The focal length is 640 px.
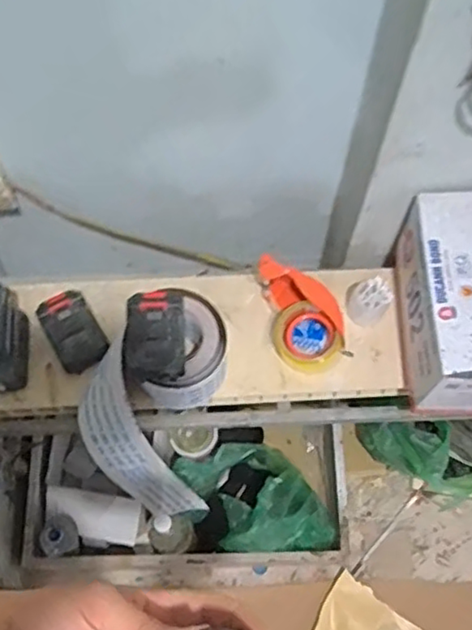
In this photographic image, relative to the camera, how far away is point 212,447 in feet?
4.291

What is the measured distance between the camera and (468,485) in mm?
1301

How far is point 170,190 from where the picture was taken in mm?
1085

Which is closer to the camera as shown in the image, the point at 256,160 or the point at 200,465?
the point at 256,160

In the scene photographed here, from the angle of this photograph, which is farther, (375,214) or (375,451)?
(375,451)

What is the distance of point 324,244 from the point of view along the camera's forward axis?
1.246m

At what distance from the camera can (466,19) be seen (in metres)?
0.677

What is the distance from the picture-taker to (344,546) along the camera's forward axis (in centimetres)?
120.6

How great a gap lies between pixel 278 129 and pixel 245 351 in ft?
1.077

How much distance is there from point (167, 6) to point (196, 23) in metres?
0.038

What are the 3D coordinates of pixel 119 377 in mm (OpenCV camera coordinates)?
(-158, 86, 878)

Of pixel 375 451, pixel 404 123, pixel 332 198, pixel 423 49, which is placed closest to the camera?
pixel 423 49

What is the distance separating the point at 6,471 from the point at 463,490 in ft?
2.982

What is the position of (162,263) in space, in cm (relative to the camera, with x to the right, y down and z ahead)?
(-14.1, -9.7, 126.4)

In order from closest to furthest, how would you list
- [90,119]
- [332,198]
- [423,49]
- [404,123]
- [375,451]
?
[423,49] < [404,123] < [90,119] < [332,198] < [375,451]

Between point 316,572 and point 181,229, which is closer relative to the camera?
point 181,229

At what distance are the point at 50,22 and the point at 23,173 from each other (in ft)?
0.868

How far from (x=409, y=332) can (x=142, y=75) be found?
0.504 m

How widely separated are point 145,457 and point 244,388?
0.585 feet

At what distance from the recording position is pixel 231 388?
0.969 metres

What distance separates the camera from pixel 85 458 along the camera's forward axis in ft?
4.596

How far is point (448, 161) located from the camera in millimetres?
873

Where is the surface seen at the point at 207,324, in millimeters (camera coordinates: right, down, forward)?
(-39, 15, 882)
